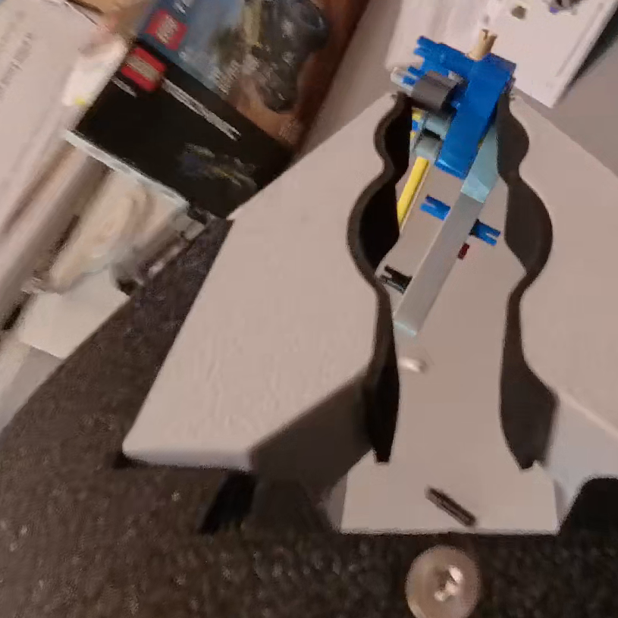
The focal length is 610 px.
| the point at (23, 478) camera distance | 7.5 cm. |
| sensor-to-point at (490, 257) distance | 30.1 cm. |
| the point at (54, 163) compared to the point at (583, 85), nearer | The point at (583, 85). |
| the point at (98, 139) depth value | 37.9 cm. |
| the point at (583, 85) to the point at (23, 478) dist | 31.3 cm. |
